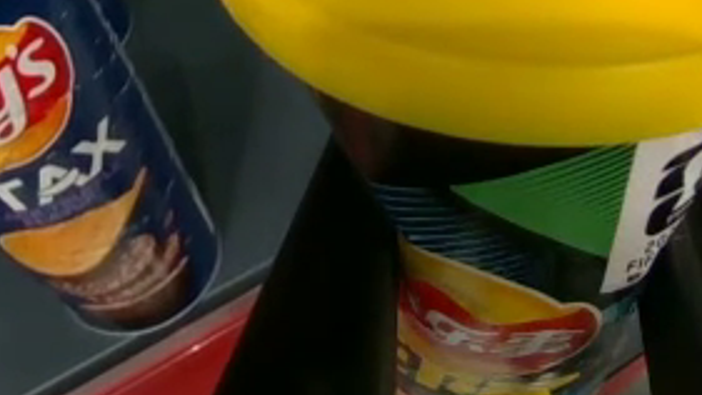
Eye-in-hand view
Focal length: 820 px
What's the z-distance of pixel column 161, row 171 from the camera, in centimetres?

I'd say 27.4 centimetres.

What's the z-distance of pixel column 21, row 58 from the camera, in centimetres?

I'd say 19.6 centimetres.

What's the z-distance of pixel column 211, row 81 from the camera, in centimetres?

I'd say 38.4 centimetres.

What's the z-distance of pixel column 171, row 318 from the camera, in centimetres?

I'd say 33.2 centimetres.

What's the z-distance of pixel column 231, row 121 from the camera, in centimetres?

I'd say 37.3 centimetres.

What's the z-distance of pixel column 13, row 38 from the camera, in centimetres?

I'd say 19.1 centimetres.

